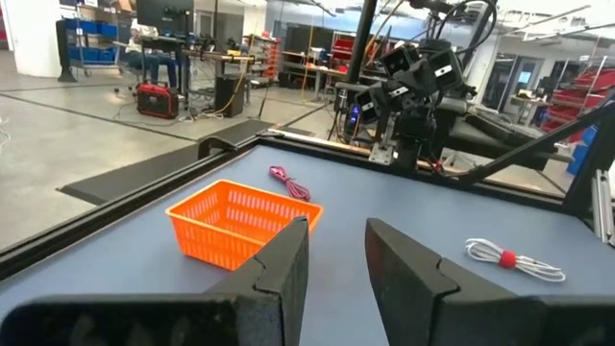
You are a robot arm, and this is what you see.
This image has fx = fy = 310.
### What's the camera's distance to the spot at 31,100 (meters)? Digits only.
3.072

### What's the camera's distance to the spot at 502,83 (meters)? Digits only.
3.430

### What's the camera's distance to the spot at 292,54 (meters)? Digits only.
4.321

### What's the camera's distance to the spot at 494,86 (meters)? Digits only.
3.434

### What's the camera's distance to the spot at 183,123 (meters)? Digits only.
3.081

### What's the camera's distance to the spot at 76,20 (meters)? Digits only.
3.912

